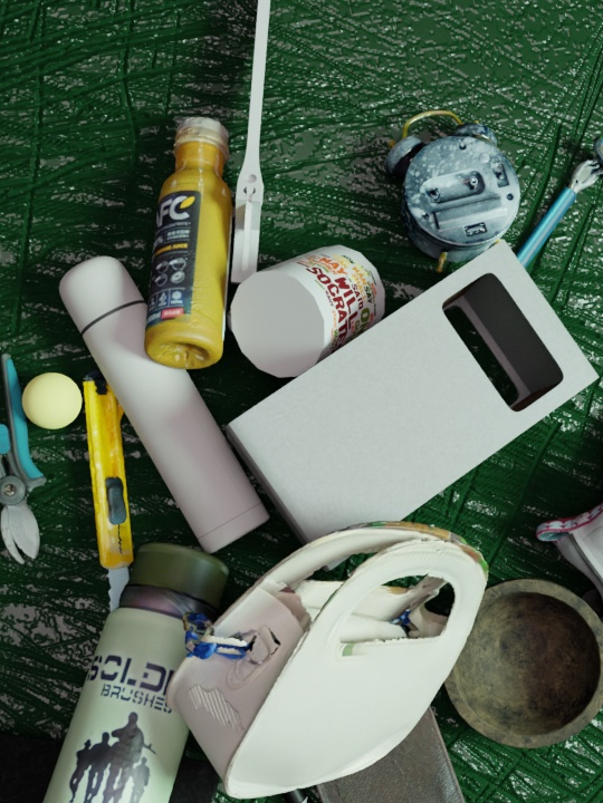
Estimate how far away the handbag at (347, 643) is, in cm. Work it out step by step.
Edges: (211, 764), (473, 547)
True size across the line of sight ~ 21.9 cm
Apparent size = sqrt((473 - 211)**2 + (764 - 547)**2) = 340 px
Focal length ~ 1020 px
Distance from the camera = focal length * true size / apparent size = 1020 * 21.9 / 340 = 65.7 cm
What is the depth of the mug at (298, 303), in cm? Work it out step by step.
Edges: (241, 351), (370, 262)
True size across the line of sight ~ 11.3 cm
Apparent size = sqrt((370 - 241)**2 + (351 - 262)**2) = 157 px
Distance from the camera = focal length * true size / apparent size = 1020 * 11.3 / 157 = 73.4 cm
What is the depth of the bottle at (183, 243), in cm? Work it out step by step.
Edges: (200, 117), (182, 368)
True size across the line of sight ~ 18.0 cm
Apparent size = sqrt((200 - 182)**2 + (368 - 117)**2) = 252 px
Distance from the camera = focal length * true size / apparent size = 1020 * 18.0 / 252 = 72.9 cm
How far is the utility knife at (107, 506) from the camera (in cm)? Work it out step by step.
Edges: (96, 371), (117, 606)
True size across the line of sight ~ 17.0 cm
Apparent size = sqrt((117 - 96)**2 + (606 - 371)**2) = 236 px
Distance from the camera = focal length * true size / apparent size = 1020 * 17.0 / 236 = 73.5 cm
